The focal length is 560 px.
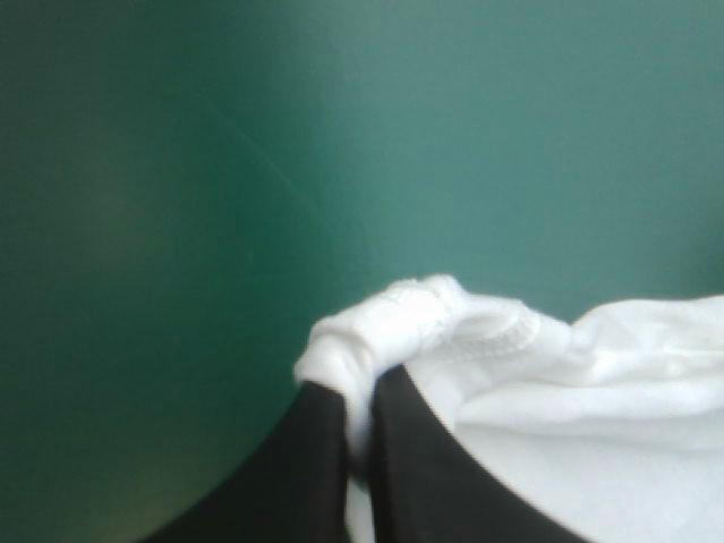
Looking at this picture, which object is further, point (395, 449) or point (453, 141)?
point (453, 141)

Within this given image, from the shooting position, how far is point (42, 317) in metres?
0.249

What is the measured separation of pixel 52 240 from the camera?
25.9 centimetres

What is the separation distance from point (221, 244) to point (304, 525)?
0.661 feet

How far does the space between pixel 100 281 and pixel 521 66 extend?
218 millimetres

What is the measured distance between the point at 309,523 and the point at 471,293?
0.182 m

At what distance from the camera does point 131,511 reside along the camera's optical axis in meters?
0.224

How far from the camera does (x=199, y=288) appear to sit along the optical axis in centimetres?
24.7

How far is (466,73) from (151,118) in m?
0.154

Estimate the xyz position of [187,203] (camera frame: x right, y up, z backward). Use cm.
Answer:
(-8.1, 3.2, -25.8)

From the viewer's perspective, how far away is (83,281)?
25.2 cm

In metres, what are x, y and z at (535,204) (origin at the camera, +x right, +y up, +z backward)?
(0.075, 0.029, -0.243)

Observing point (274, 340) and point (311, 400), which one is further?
point (274, 340)

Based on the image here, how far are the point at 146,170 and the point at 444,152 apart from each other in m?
0.141

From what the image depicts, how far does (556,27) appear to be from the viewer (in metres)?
0.266

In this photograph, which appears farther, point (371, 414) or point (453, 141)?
point (453, 141)

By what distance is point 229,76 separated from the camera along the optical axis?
0.901ft

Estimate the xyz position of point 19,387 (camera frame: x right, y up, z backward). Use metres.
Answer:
(-0.145, -0.049, -0.241)

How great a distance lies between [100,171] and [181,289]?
0.244ft

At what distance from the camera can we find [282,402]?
0.231m

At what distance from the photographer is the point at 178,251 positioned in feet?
0.828
